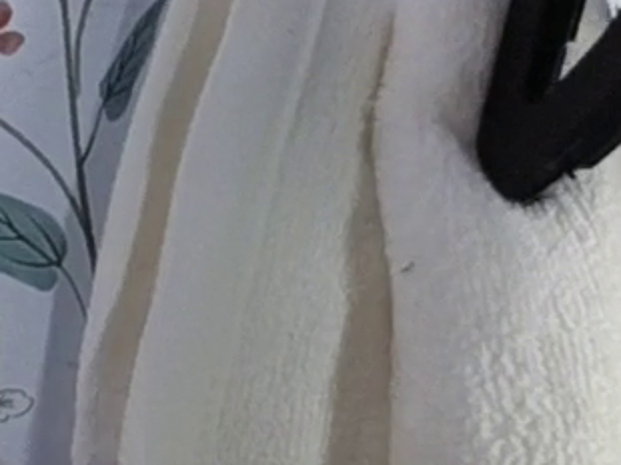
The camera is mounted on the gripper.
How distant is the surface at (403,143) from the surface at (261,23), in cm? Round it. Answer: Around 3 cm
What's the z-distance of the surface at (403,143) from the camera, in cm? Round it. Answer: Around 11 cm
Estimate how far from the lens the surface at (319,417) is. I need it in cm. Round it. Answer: Around 11 cm
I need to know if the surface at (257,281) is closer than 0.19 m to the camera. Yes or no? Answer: Yes
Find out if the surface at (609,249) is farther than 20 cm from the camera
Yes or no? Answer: No
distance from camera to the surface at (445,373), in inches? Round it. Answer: Around 4 in
